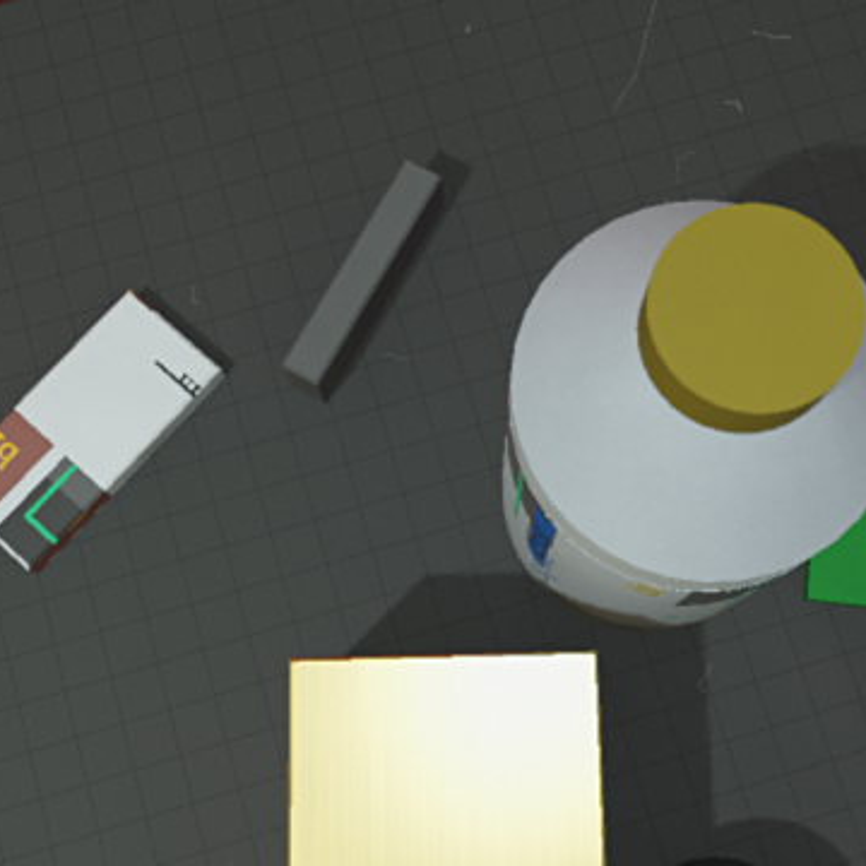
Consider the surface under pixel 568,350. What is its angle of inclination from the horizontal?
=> about 55°
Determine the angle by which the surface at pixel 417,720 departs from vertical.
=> about 90°
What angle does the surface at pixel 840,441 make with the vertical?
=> about 35°
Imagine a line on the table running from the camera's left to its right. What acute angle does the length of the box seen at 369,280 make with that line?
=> about 60°
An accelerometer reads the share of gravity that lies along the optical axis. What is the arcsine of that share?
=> about 77°
